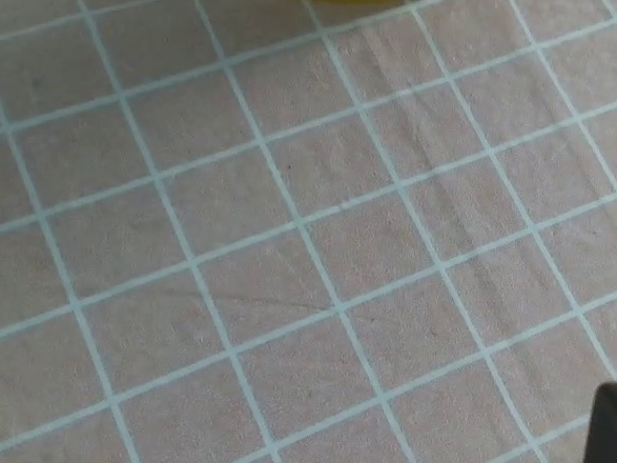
1. Tell me how far it is between point <279, 381> and point <225, 126>. [centimeters]
11.4 cm
2. Tell me how far it is between the pink tablecloth at <281, 268> and point <600, 187>. [centimeters]
16.2 cm
3. Tell me how far it is between point <519, 433> and point <267, 163>. [centimeters]
15.4 cm
4. Tell me how far it is between point <342, 355> and point <540, 41>. [centimeters]
19.8 cm
5. Depth to the pink tablecloth at <281, 268>, please. [centimeters]
39.4 cm
6. What's the distance to point <267, 163> from the camera position in centimeters?
41.1 cm
